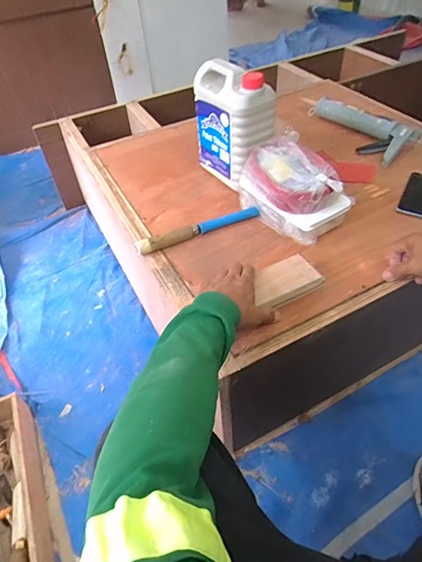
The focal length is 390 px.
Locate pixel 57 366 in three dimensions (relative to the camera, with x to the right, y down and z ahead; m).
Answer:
(-0.392, 0.219, 0.997)

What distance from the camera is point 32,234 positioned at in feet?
4.365

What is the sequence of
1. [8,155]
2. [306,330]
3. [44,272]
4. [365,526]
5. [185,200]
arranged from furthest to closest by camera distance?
[8,155], [44,272], [185,200], [365,526], [306,330]

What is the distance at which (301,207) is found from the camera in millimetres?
714

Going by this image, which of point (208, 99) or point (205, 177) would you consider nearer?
point (208, 99)

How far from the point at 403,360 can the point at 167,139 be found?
0.824m

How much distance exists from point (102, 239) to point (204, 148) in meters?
0.555

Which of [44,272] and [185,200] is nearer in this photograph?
[185,200]

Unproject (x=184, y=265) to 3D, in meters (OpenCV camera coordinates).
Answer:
(-0.050, -0.028, 0.733)

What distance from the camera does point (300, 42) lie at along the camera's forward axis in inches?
91.85

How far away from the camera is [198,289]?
656 millimetres

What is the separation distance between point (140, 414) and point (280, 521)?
52.6 cm

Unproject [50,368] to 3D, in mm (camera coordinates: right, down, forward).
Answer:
(-409, 222, 995)

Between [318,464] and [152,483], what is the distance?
62.2 cm

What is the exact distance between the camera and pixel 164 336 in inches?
18.77

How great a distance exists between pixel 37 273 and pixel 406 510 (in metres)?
1.114

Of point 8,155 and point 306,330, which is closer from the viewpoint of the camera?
point 306,330

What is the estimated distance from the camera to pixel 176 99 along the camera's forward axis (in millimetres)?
1213

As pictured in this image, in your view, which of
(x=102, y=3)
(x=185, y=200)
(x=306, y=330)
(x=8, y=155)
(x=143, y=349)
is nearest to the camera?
(x=306, y=330)

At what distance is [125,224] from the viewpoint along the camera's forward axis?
83.3cm

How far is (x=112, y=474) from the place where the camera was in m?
0.289

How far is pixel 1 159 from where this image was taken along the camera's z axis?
5.542ft

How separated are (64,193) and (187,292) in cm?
91.1
